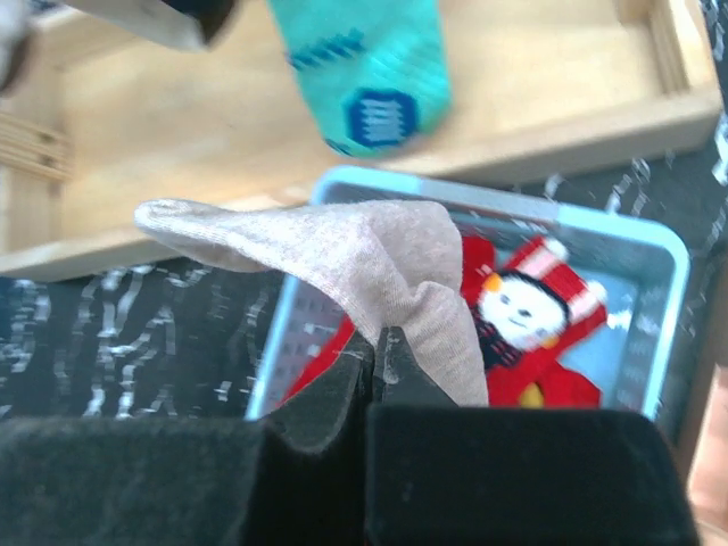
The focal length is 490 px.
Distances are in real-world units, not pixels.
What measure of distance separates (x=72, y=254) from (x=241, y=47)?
228 millimetres

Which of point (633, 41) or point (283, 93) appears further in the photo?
point (283, 93)

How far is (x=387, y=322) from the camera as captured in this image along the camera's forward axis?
0.463ft

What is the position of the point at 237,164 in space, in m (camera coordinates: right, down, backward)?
(-0.107, -0.092, -0.430)

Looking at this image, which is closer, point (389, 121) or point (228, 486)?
point (228, 486)

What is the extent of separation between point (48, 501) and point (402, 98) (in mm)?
301

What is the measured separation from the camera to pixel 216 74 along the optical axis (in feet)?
1.486

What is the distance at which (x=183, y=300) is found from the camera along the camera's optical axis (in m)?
0.437

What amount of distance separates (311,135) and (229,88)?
0.099 metres

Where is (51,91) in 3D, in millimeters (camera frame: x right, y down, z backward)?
(-310, -181, -516)

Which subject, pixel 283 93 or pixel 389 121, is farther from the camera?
pixel 283 93

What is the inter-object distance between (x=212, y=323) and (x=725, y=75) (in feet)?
1.375

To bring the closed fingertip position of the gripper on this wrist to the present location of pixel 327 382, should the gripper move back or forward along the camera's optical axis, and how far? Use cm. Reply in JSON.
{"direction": "back", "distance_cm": 5.3}

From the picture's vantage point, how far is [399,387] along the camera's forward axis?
3.63 inches

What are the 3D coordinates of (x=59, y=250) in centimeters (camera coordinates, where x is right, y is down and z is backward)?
(-25.0, -1.8, -42.6)

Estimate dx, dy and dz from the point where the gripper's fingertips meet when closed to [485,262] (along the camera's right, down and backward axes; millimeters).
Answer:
(74, -26, -163)

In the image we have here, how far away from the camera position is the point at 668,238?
228 millimetres

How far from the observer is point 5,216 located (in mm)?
458

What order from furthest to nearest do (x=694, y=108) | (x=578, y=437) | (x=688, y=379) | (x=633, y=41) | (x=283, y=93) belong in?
(x=283, y=93) > (x=633, y=41) > (x=688, y=379) > (x=694, y=108) > (x=578, y=437)

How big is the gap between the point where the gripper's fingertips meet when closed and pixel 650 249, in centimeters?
16.9

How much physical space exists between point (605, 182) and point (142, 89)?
1.383ft

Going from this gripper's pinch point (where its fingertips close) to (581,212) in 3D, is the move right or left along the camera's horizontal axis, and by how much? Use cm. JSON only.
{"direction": "right", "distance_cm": 10.8}

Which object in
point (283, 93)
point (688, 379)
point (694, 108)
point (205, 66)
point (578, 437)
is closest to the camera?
point (578, 437)

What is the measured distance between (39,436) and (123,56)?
1.831 feet

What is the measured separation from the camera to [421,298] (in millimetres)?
151

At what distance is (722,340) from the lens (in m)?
0.251

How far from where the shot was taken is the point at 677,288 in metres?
0.224
